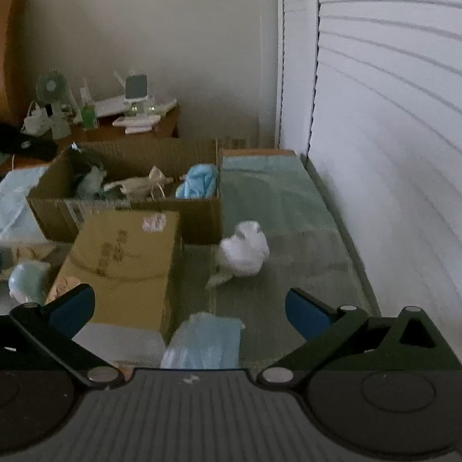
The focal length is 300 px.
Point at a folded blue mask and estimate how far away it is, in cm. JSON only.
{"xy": [205, 341], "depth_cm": 20.1}
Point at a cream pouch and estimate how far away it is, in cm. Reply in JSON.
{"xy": [142, 186], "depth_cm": 36.2}
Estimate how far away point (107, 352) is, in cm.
21.0
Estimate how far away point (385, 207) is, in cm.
24.5
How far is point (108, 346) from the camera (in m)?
0.203
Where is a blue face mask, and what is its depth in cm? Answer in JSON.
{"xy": [199, 182], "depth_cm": 33.7}
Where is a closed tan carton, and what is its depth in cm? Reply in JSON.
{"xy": [122, 262], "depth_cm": 23.1}
